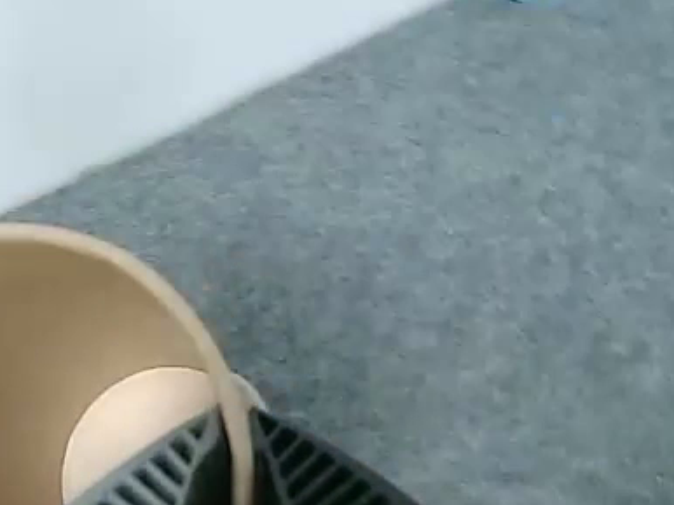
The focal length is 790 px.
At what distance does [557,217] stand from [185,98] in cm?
17.9

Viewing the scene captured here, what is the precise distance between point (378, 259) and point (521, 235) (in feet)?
0.216

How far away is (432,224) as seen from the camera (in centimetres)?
35.8

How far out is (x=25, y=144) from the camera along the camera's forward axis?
0.355 m

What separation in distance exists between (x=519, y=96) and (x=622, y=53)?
0.059 m

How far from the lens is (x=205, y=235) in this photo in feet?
1.133

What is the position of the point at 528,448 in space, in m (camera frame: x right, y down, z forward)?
(0.078, 0.080, 0.324)

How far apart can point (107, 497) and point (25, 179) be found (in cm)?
28.3

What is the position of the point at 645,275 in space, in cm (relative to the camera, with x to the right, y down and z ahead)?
(13.6, 1.0, 35.9)

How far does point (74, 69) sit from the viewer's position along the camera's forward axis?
371 mm

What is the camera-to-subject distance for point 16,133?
0.356 m

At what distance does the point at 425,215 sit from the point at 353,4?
0.117m

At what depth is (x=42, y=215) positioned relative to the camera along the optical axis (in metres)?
0.341

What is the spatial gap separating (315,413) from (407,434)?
0.038 meters

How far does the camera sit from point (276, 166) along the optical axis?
36.1cm

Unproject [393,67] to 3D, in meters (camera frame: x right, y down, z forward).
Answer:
(0.027, -0.089, 0.387)

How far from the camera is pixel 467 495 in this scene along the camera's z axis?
314mm

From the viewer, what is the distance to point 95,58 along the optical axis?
0.374 m
